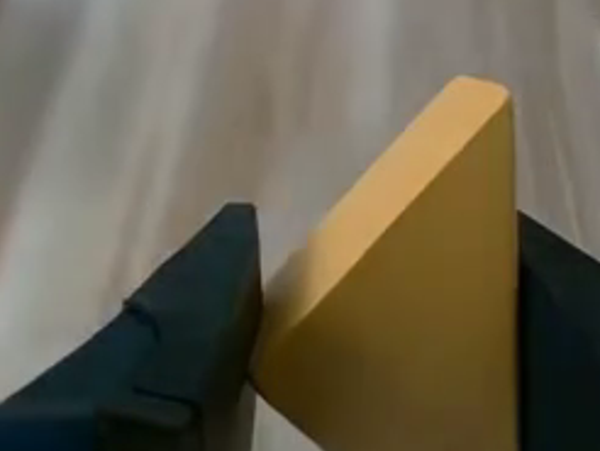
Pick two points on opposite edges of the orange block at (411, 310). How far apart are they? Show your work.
Actual size ≈ 2.8 cm
Edge pixels: (263, 313), (514, 309)
Size in pixels = √((514 - 263)² + (313 - 309)²) = 251 px
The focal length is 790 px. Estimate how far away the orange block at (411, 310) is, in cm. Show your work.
Depth = focal length × actual size / size in pixels = 790 × 2.8 / 251 = 8.8 cm
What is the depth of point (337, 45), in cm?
33.5
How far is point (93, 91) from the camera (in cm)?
32.6
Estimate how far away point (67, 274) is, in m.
0.276
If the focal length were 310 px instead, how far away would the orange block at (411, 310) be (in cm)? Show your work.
Depth = focal length × actual size / size in pixels = 310 × 2.8 / 251 = 3.5 cm
